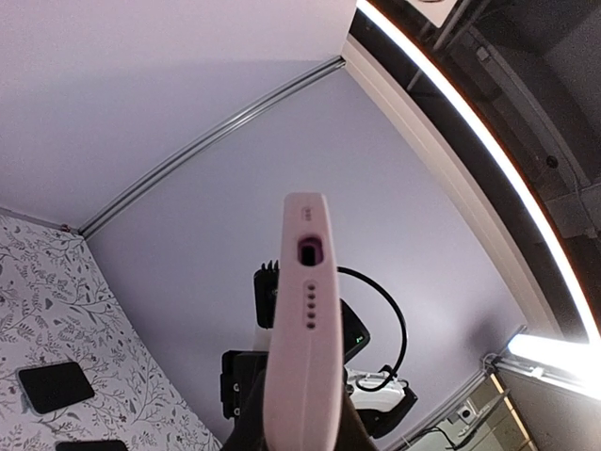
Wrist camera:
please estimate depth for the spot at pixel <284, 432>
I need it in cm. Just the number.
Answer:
5.0
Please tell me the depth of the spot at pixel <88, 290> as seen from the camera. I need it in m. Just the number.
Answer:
0.620
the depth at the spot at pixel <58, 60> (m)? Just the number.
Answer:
0.335
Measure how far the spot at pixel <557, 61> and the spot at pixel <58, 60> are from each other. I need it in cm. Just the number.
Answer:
282.5
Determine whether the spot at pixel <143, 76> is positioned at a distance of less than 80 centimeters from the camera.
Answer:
yes
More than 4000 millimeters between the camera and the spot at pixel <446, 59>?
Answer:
no
